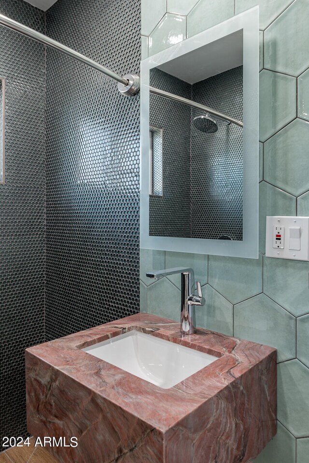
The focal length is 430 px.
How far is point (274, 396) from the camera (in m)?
1.24
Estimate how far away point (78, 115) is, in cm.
200.2
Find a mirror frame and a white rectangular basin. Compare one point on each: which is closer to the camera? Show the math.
Mirror frame: pixel (248, 141), depth ≈ 126.7 cm
White rectangular basin: pixel (151, 358), depth ≈ 140.3 cm
Compare the depths: 126.7 < 140.3
Answer: mirror frame
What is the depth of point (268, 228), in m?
1.27
